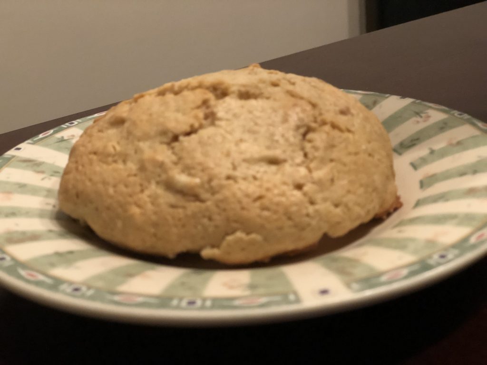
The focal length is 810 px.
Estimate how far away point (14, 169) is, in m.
0.28
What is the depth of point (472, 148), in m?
0.26
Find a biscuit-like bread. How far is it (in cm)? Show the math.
Position in the image: (231, 167)
Endpoints: (61, 181), (390, 155)
Apparent size = √((390 - 61)² + (181 - 155)²) = 330 px
Real size ≈ 9.8 cm
Distance from the camera = focal length · real size / apparent size = 810 · 9.8 / 330 = 24.1 cm
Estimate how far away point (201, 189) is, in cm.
23.1
